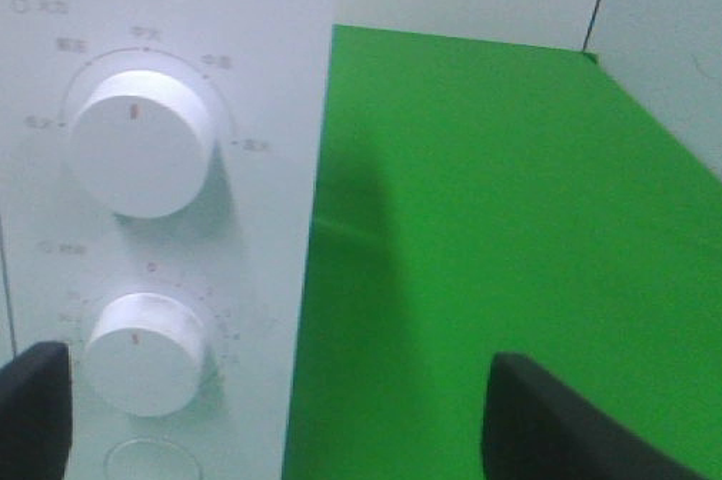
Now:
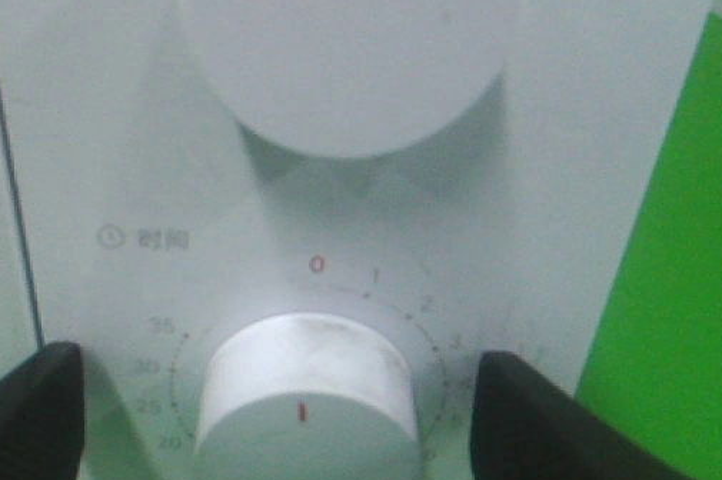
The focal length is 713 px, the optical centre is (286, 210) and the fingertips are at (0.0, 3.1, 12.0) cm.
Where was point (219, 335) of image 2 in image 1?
[103, 302]
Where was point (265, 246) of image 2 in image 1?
[124, 256]
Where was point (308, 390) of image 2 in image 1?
[137, 327]
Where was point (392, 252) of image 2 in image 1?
[189, 263]
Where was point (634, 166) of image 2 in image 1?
[299, 228]
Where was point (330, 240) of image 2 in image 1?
[157, 255]
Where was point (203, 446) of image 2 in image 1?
[86, 357]
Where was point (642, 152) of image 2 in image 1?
[301, 222]
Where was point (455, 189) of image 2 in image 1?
[215, 234]
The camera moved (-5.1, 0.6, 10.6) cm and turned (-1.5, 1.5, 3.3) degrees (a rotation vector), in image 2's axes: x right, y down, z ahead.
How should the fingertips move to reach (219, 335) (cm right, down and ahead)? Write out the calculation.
In image 1: (103, 302)
Lens distortion: small
Corrected for the turn = (103, 302) rotated by (1.5, -1.5, -3.3) degrees = (89, 295)
Disparity in x = 89 - 219 = -130 px
Pixels from centre = 89 - 286 = -197 px
Depth = (focal length × move right - pixels from centre × move ahead) / disparity = (713 × (-5.1) - (-197) × 10.6) / (-130) = (-3636.3 - (-2088.2)) / (-130) = -1548.1 / (-130) = 11.9 cm
Right of the camera = (x - centre x) × depth / focal length = (219 - 286) × 11.9 / 713 = -1.1 cm
Down from the camera = (y - centre y) × depth / focal length = (335 - 210) × 11.9 / 713 = 2.1 cm
From the fingertips = (right, down, depth) - fingertips = (-1.1, 2.1, 11.9) - (0.0, 3.1, 12.0) = (-1.1, -1.0, -0.1) cm
Is that point where the fingertips would close? maybe
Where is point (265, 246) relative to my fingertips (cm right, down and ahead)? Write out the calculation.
In image 1: (124, 256)
Lens distortion: small
Corrected for the turn = (124, 256) rotated by (1.5, -1.5, -3.3) degrees = (107, 247)
Disparity in x = 107 - 265 = -158 px
Pixels from centre = 107 - 286 = -179 px
Depth = (focal length × move right - pixels from centre × move ahead) / disparity = (713 × (-5.1) - (-179) × 10.6) / (-158) = (-3636.3 - (-1897.4)) / (-158) = -1738.9 / (-158) = 11.0 cm
Right of the camera = (x - centre x) × depth / focal length = (265 - 286) × 11.0 / 713 = -0.3 cm
Down from the camera = (y - centre y) × depth / focal length = (246 - 210) × 11.0 / 713 = 0.6 cm
From the fingertips = (right, down, depth) - fingertips = (-0.3, 0.6, 11.0) - (0.0, 3.1, 12.0) = (-0.3, -2.5, -1.0) cm
Is that point where the fingertips would close? no
